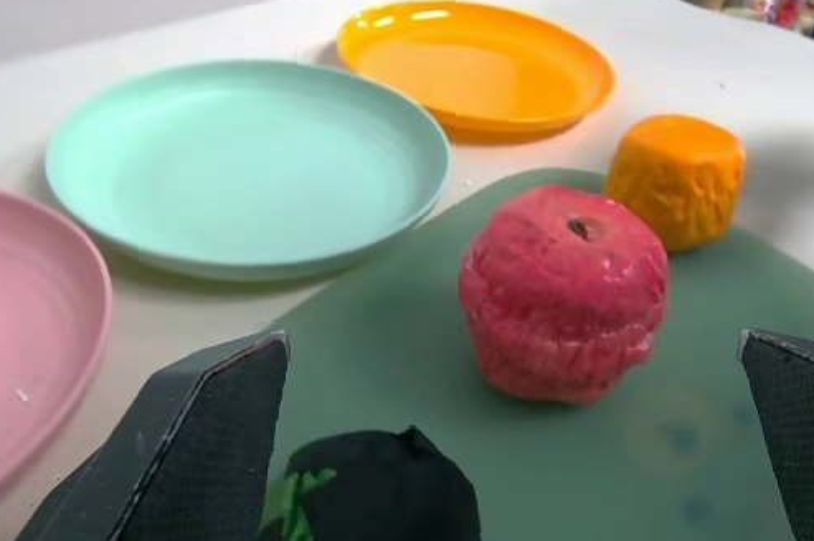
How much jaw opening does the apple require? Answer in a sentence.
A grasp on the apple requires a jaw opening of about 72 millimeters.

